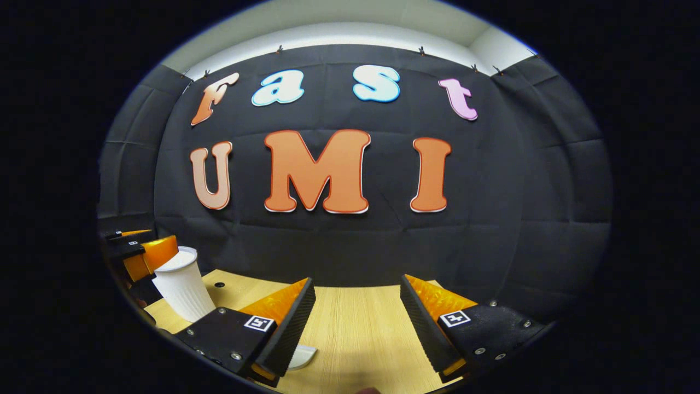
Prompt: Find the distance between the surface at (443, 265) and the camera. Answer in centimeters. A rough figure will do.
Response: 52

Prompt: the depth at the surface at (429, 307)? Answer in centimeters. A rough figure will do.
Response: 8

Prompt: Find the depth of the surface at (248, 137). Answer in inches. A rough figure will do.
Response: 18

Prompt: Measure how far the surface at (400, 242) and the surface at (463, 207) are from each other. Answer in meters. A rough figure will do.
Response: 0.27

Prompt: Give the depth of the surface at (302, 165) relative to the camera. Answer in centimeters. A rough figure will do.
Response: 46

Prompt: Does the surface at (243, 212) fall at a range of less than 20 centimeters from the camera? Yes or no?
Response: No

